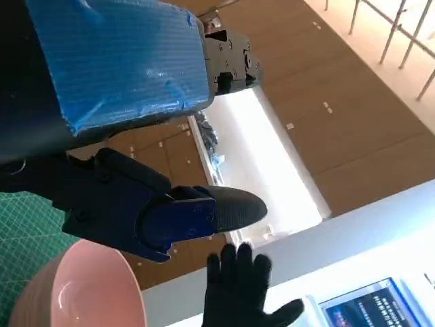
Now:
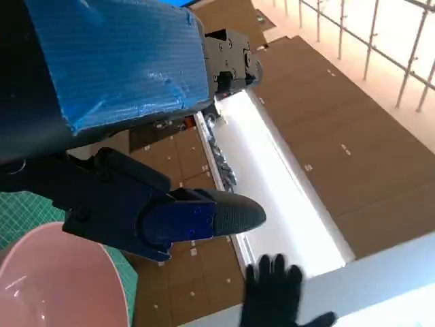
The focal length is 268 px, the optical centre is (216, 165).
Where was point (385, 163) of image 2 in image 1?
[365, 122]
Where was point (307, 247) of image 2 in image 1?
[285, 204]
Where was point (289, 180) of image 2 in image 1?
[270, 139]
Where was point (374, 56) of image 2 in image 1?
[362, 7]
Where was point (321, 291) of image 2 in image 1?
[297, 248]
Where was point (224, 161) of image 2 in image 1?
[205, 120]
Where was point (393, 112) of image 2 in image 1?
[376, 69]
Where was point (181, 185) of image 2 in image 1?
[160, 145]
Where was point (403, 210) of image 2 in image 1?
[378, 168]
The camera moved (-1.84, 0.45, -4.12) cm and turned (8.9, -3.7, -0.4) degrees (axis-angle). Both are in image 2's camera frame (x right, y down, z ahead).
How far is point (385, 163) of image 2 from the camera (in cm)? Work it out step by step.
Same point in image 1: (365, 122)
Lens distortion: small
With the camera's turn undone = (365, 122) rotated by (-8.9, 3.7, 0.4) degrees = (387, 164)
Disparity in x = 387 − 385 = 2 px, too small to triangulate
Depth by eye ≈ 193.5 cm
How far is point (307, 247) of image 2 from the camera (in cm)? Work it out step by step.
Same point in image 1: (285, 204)
Lens distortion: small
With the camera's turn undone = (285, 204) rotated by (-8.9, 3.7, 0.4) degrees = (306, 250)
Disparity in y = 250 − 247 = 3 px, too small to triangulate
Depth by eye ≈ 187.9 cm
